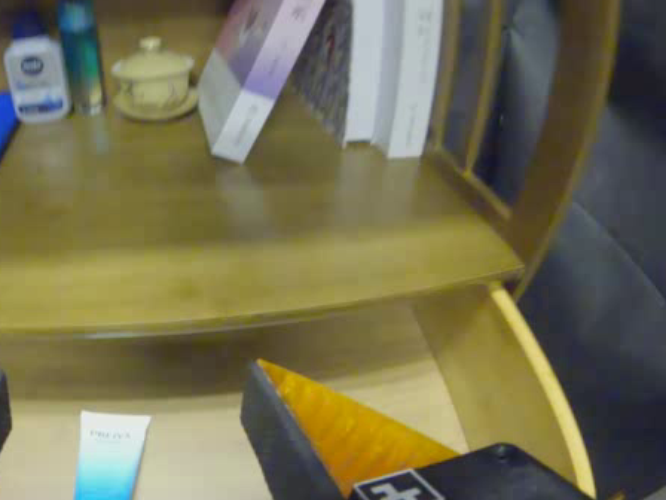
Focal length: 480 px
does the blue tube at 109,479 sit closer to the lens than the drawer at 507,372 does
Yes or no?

Yes

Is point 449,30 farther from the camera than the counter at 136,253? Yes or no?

Yes

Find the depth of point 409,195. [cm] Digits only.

37.5

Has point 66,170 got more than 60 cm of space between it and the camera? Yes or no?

No

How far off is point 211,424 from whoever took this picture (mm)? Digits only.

309

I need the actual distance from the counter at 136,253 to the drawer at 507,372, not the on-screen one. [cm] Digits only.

26.8

